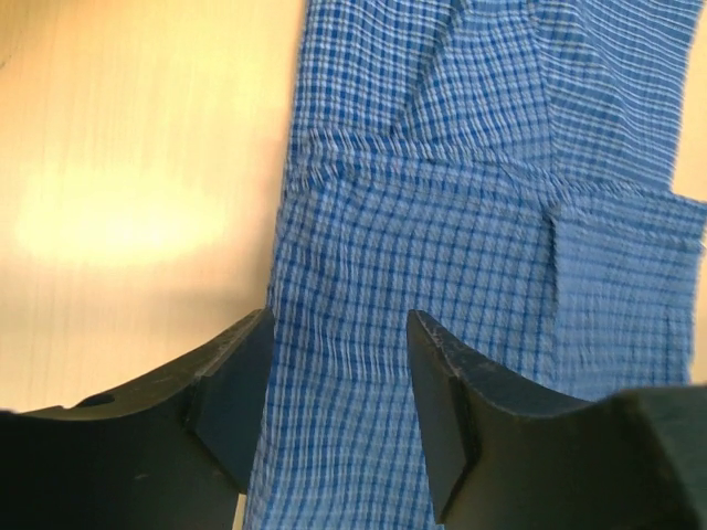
To line up with the blue shirt at pixel (442,276), the gripper must shift right.
The forward distance from the fingertips along the gripper's axis to the blue shirt at pixel (442,276) is 55 millimeters.
